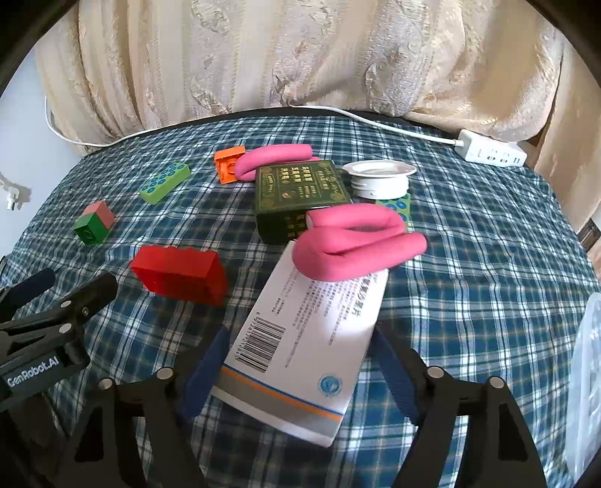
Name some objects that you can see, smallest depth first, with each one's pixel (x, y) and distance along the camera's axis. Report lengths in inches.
1. pink foam tube: [328, 251], 4.5 in
2. red toy block: [193, 275], 4.6 in
3. dark green box: [284, 193], 6.1 in
4. pink foam tube: [245, 167], 7.1 in
5. green toy block: [156, 187], 8.0 in
6. orange toy block: [225, 160], 8.1 in

